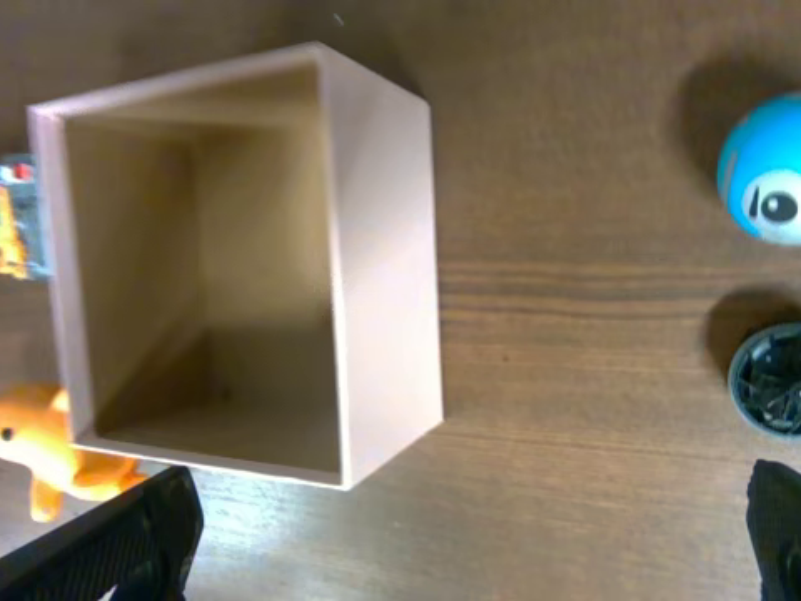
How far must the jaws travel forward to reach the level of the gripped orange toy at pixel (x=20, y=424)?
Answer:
23.9 cm in the pointing direction.
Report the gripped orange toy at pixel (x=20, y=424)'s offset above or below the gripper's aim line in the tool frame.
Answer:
It's 17.2 cm down in the gripper's frame.
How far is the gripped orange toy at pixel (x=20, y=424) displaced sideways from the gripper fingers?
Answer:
Around 31.7 cm to the left.
